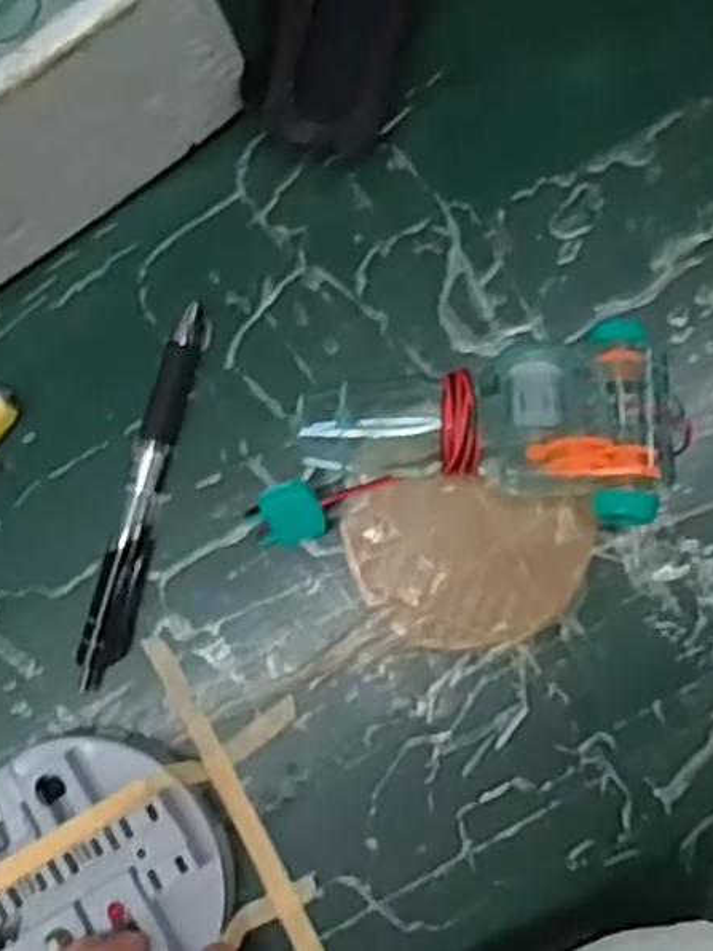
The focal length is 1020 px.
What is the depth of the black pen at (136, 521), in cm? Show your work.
Opposite edges: (199, 304), (92, 690)
True span across the line of sight: about 14.8 cm
Span in the image = sqrt((199 - 92)^2 + (690 - 304)^2) = 401 px
Depth = focal length * true span / span in the image = 1020 * 14.8 / 401 = 37.6 cm
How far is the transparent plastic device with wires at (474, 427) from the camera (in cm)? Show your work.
Opposite edges: (260, 494), (673, 472)
True span across the line of sight: about 14.1 cm
Span in the image = sqrt((673 - 260)^2 + (494 - 472)^2) = 414 px
Depth = focal length * true span / span in the image = 1020 * 14.1 / 414 = 34.7 cm
